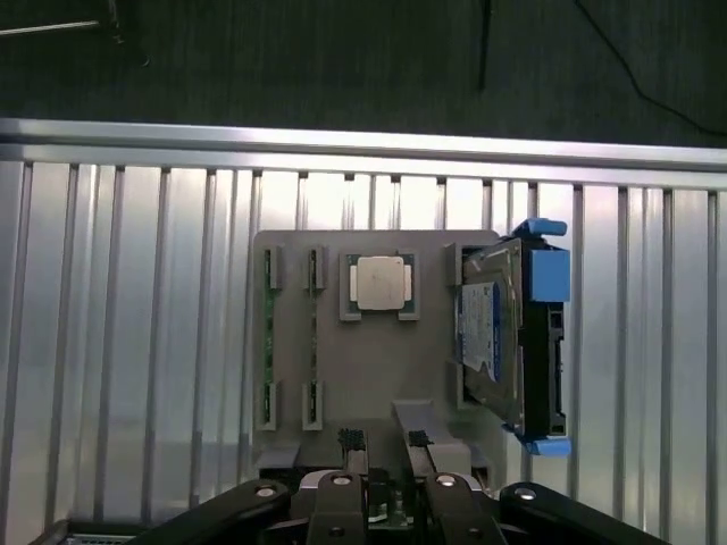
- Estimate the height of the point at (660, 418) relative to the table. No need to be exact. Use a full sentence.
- The point at (660, 418) is 0 mm above the table.
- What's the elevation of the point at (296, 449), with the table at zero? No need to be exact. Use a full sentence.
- The point at (296, 449) is 16 mm above the table.
